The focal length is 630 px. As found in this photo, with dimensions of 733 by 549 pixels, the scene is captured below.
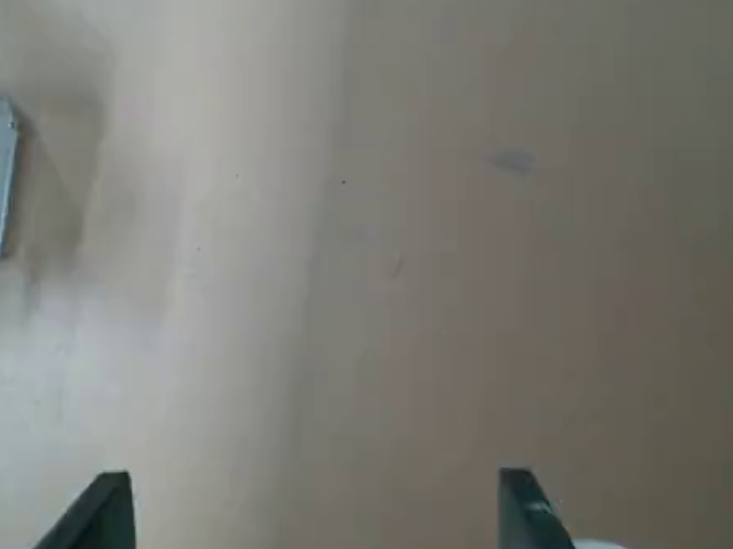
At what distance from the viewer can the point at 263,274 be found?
612 mm

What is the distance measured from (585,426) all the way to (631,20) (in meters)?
0.38

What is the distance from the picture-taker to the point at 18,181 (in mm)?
616

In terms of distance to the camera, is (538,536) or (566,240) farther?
(566,240)

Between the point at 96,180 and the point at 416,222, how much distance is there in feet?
1.04

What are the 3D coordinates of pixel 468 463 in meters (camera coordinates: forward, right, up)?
(0.618, 0.098, -0.183)

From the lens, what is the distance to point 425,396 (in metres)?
0.61

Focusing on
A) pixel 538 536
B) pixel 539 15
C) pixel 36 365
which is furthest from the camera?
pixel 36 365

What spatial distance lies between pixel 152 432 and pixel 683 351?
0.52 metres

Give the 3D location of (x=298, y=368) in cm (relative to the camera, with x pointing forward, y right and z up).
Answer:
(61.8, -6.6, -9.2)

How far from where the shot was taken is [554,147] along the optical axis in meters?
0.59

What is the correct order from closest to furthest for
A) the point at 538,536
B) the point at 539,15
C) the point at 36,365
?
the point at 538,536, the point at 539,15, the point at 36,365

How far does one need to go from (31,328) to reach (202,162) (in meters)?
0.24

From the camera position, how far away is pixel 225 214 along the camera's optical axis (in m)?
0.61

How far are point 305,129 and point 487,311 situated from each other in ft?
0.81

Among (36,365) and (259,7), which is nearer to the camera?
(259,7)

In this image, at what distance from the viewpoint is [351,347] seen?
0.61 metres

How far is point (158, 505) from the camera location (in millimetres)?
636

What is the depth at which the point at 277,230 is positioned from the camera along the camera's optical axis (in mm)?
608

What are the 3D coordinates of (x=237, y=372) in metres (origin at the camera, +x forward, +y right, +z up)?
(0.621, -0.127, -0.096)

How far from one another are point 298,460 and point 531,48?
0.45m

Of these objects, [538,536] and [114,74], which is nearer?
[538,536]

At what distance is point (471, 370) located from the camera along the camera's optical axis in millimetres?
610
